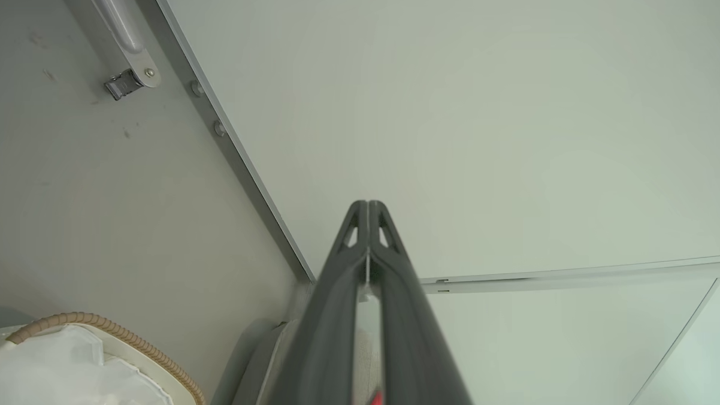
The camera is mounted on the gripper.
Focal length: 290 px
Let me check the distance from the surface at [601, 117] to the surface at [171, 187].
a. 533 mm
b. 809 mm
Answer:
b. 809 mm
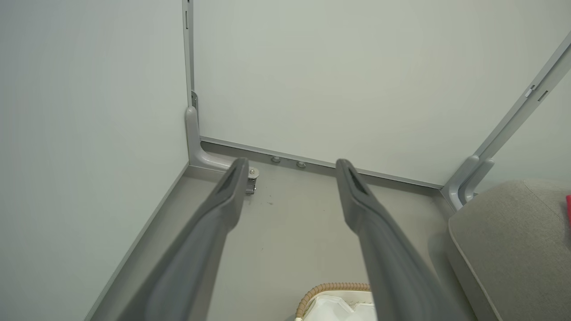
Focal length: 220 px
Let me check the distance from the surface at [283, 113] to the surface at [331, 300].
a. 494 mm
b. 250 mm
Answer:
a. 494 mm
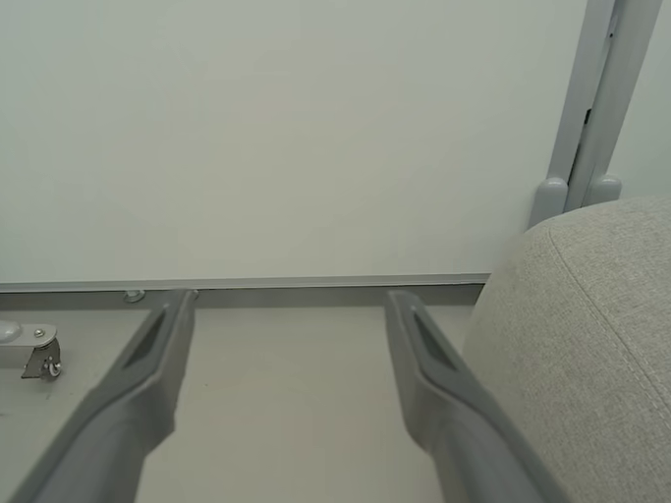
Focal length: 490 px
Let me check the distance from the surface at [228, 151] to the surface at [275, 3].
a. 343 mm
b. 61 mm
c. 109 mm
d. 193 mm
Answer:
d. 193 mm
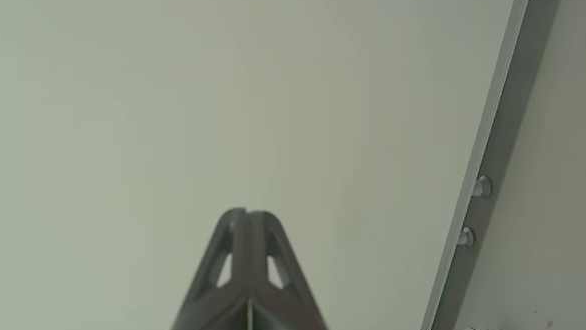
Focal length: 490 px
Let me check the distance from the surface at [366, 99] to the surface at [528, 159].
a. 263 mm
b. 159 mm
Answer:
a. 263 mm
